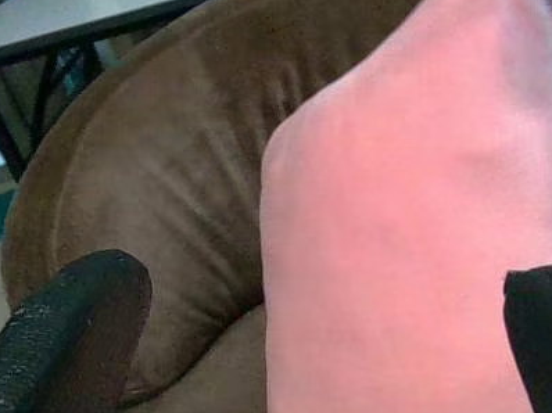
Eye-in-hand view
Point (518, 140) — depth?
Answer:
9.7 inches.
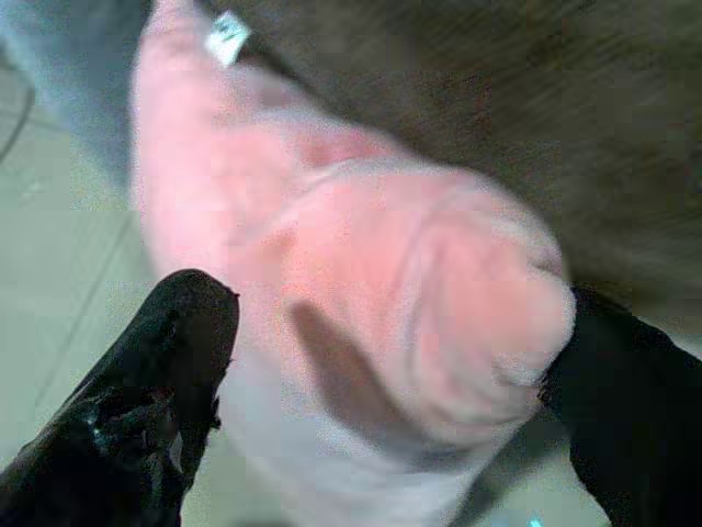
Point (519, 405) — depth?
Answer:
3.6 inches.
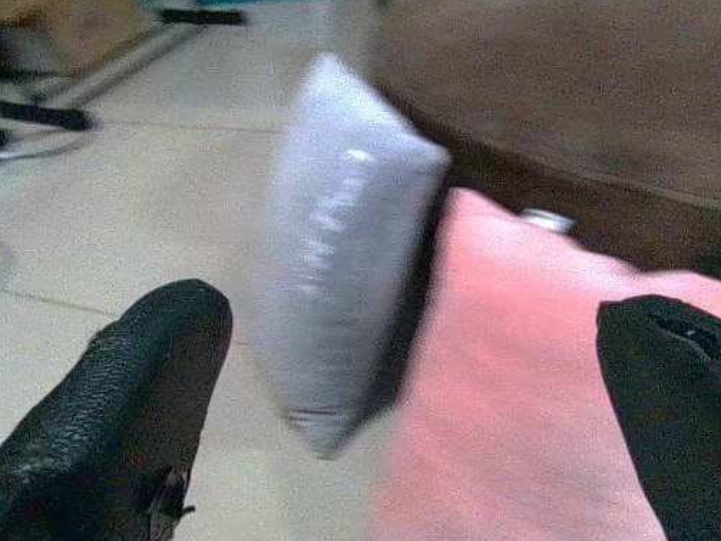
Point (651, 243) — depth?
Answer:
17.5 inches.
